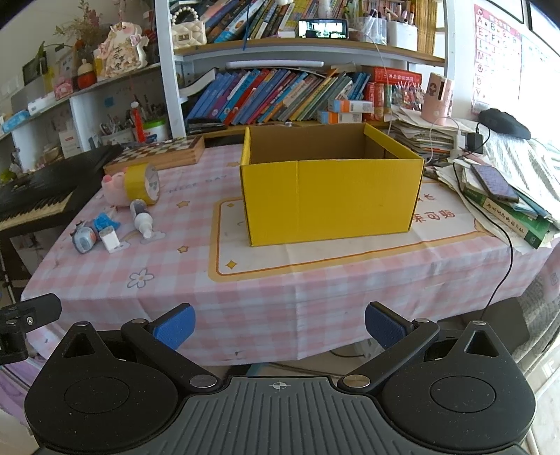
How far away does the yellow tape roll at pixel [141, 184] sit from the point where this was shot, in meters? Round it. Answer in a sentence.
The estimated depth of the yellow tape roll at pixel [141, 184] from the camera is 0.42 m.
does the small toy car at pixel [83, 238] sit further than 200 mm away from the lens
Yes.
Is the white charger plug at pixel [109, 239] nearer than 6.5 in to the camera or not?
No.
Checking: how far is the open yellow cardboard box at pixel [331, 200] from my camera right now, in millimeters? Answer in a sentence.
Looking through the camera, the open yellow cardboard box at pixel [331, 200] is about 324 mm away.
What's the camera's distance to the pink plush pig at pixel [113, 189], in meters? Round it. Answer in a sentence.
From where the picture was taken, the pink plush pig at pixel [113, 189] is about 0.44 m away.
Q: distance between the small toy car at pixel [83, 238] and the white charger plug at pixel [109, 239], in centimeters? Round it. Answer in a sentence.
Going straight from the small toy car at pixel [83, 238] to the white charger plug at pixel [109, 239] covers 5 cm.
